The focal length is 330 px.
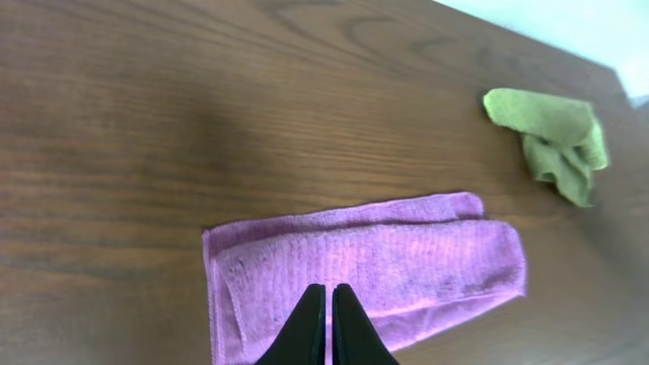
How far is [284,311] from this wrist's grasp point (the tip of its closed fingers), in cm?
15.0

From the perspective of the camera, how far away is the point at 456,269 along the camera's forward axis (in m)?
0.319

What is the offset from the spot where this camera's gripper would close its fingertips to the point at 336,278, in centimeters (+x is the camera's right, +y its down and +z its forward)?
(0.8, 4.0, 16.2)

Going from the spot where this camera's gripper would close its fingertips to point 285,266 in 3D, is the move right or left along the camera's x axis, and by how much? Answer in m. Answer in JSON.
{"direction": "left", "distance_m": 0.029}

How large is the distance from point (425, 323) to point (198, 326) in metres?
0.186

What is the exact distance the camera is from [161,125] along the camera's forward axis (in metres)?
0.240

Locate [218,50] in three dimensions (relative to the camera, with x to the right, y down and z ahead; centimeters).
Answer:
(-9.4, -11.5, 28.4)

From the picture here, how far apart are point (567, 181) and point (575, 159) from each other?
4.0 centimetres

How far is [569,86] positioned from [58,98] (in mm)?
769

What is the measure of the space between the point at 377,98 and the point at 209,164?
0.198m

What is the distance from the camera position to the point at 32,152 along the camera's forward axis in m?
0.199

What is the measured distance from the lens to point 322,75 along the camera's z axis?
33.2 cm

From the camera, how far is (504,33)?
22.24 inches

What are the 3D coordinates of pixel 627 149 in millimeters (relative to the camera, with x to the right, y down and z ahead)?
(602, -68, 653)

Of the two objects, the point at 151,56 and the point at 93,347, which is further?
the point at 151,56

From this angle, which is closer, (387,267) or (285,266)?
(285,266)

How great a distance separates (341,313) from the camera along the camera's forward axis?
7.3cm

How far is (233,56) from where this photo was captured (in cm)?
29.0

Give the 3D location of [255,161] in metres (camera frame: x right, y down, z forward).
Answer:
(-0.058, -0.017, 0.266)

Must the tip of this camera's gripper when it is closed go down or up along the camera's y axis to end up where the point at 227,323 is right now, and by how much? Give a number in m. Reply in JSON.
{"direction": "down", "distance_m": 0.058}

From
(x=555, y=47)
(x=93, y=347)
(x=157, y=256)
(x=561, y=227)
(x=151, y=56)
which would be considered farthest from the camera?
(x=555, y=47)

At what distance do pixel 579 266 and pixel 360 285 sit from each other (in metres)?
0.355

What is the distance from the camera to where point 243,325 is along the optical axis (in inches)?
8.48

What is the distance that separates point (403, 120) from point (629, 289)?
433 mm

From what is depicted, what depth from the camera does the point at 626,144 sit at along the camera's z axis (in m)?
0.659

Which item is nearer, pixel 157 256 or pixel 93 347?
pixel 93 347

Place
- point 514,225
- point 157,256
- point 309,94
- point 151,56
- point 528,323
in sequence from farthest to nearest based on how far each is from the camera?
point 514,225
point 528,323
point 309,94
point 151,56
point 157,256
